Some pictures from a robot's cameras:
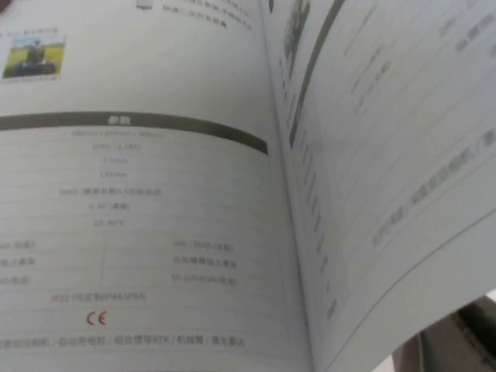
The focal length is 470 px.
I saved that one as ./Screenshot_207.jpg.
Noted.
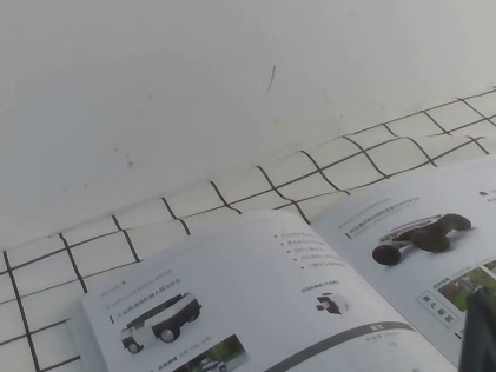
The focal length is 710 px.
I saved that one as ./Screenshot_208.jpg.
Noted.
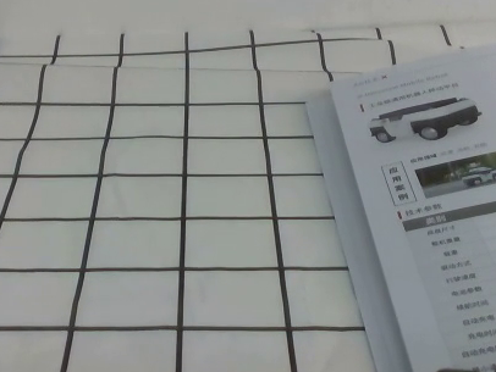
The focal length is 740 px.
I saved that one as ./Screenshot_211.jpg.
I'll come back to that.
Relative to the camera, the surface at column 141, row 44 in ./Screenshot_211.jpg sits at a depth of 0.517 m.
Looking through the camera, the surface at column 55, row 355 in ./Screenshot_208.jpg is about 0.481 m away.
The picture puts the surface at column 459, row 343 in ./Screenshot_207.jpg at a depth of 0.081 m.
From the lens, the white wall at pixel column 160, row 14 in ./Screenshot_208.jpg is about 0.512 m away.
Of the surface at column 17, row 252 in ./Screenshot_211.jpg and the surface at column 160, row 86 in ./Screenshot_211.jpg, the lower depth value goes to the surface at column 17, row 252 in ./Screenshot_211.jpg.
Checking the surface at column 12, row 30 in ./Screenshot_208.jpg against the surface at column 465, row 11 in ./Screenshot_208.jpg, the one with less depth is the surface at column 12, row 30 in ./Screenshot_208.jpg.
